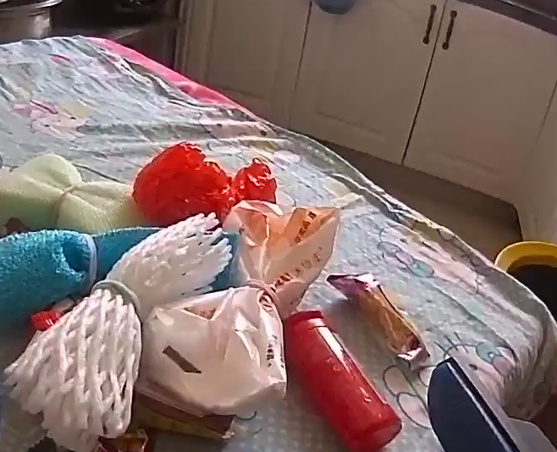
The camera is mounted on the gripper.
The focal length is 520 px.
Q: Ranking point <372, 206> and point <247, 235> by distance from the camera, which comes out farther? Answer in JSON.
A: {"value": "point <372, 206>"}
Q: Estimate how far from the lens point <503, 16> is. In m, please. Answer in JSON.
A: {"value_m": 1.381}
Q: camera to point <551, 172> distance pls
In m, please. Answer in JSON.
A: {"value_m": 1.338}
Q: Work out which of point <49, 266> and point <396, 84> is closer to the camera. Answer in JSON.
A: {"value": "point <49, 266>"}
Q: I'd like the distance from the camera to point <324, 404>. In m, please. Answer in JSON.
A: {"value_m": 0.267}
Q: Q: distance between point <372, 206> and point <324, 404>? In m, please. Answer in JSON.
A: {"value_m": 0.251}
